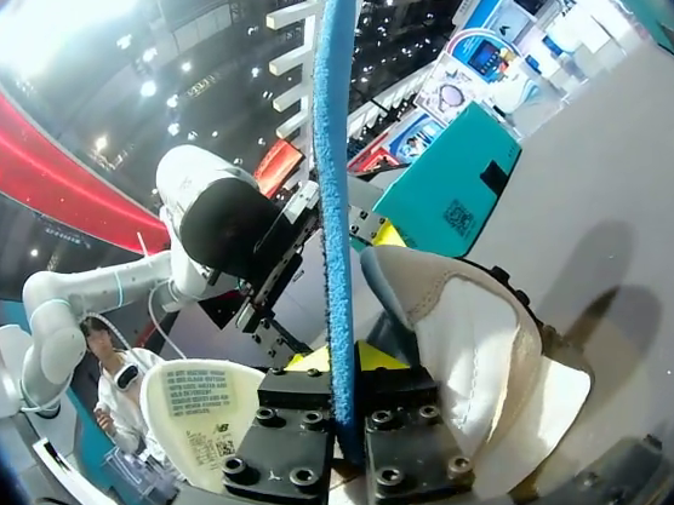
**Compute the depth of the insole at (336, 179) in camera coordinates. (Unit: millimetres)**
70 mm

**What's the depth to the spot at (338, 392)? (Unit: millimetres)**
66 mm

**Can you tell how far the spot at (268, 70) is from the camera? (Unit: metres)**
4.813 m

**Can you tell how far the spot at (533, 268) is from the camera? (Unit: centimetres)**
16.9 cm

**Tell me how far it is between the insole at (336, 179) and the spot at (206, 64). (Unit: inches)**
233.0 in

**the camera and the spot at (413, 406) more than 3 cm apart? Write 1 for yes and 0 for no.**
1

